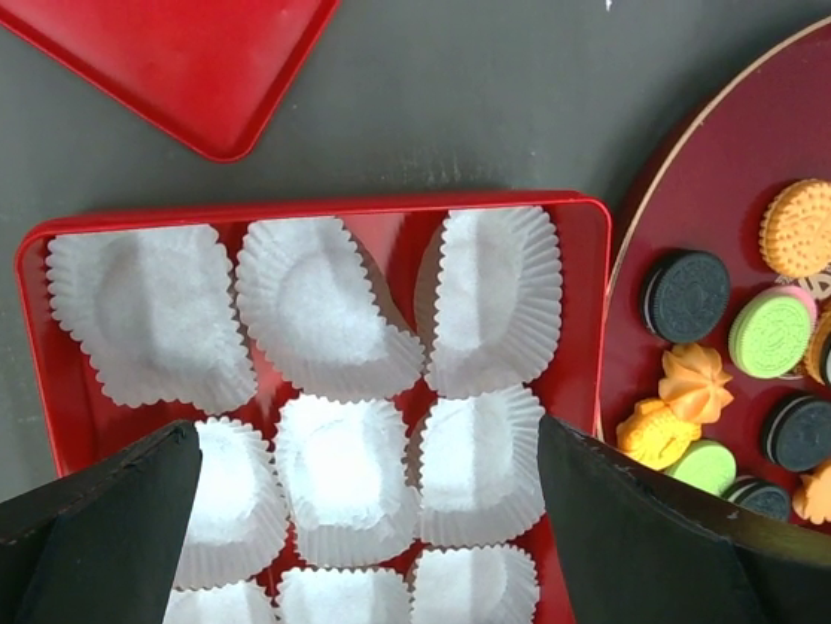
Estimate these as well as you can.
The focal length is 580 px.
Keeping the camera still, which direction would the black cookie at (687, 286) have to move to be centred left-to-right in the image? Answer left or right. left
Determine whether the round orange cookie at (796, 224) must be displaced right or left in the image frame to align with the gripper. left
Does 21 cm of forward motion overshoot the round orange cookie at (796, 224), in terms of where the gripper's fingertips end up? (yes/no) Yes
